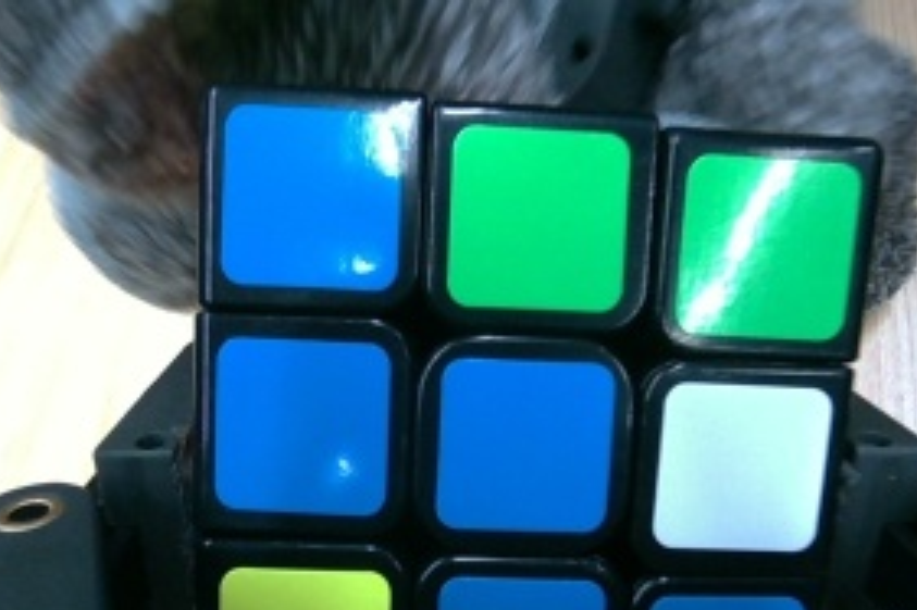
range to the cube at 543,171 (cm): 6.2
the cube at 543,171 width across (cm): 1.9
